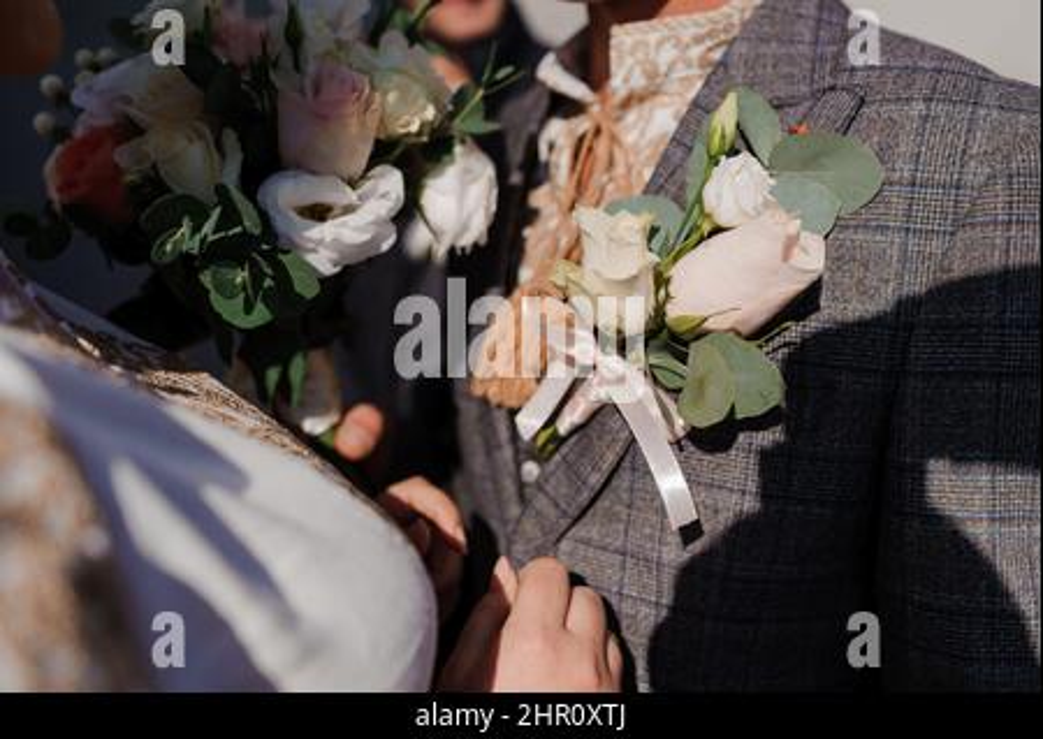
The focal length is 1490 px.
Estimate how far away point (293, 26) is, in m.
0.54
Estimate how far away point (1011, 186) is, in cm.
51.5
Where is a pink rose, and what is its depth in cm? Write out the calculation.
Pixel: (747, 274)
Endpoints: (668, 311), (821, 239)
Apparent size = sqrt((821 - 668)^2 + (311 - 239)^2) = 169 px
Real size: about 5.7 cm
Depth = focal length * real size / apparent size = 1490 * 5.7 / 169 = 50.3 cm
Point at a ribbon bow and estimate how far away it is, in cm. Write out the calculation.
Pixel: (629, 404)
Endpoints: (548, 348), (698, 517)
Apparent size = sqrt((698 - 548)^2 + (517 - 348)^2) = 226 px
Real size: about 8.1 cm
Depth = focal length * real size / apparent size = 1490 * 8.1 / 226 = 53.4 cm
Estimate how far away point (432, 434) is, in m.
0.72
